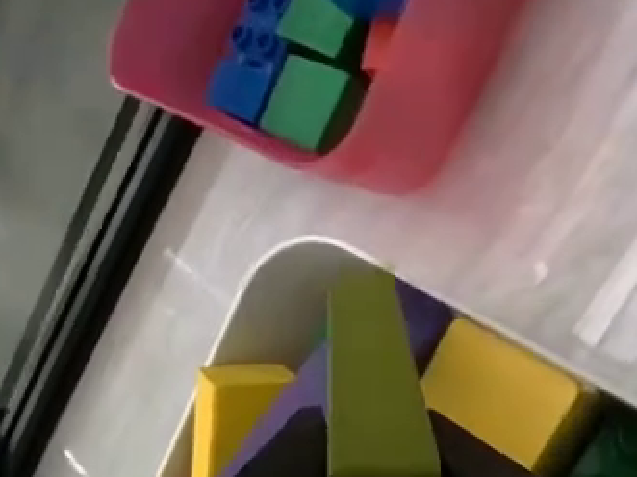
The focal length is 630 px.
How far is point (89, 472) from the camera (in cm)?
33.2
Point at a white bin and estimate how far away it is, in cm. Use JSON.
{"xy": [281, 268], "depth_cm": 16.7}
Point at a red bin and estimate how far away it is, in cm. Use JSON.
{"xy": [432, 127], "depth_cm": 20.4}
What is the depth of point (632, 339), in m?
0.188
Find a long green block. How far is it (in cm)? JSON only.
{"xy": [374, 397], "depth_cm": 9.5}
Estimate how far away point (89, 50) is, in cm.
179.4
